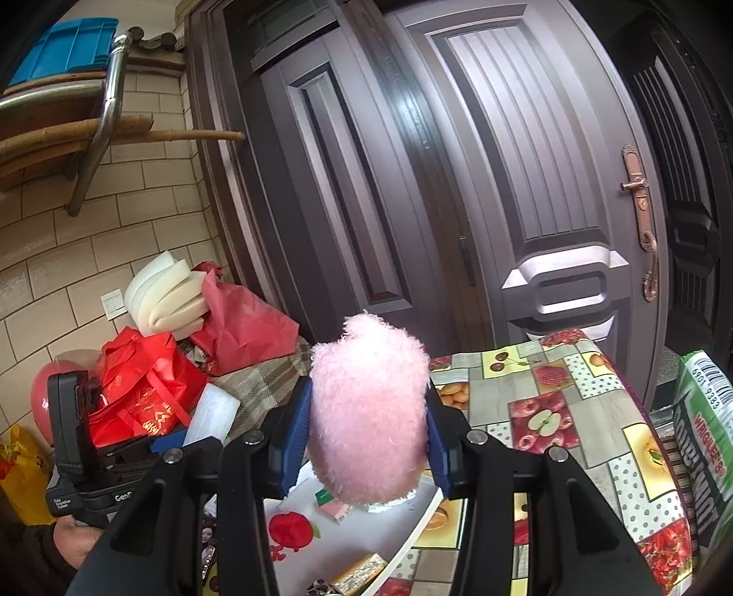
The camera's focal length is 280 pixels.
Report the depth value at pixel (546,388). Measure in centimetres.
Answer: 48.8 cm
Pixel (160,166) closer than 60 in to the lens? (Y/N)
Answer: Y
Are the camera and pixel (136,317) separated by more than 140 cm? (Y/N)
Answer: N
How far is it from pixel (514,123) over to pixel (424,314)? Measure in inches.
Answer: 29.6 in
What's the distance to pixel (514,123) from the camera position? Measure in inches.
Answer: 25.9 in
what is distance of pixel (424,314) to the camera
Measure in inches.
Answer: 39.8 in
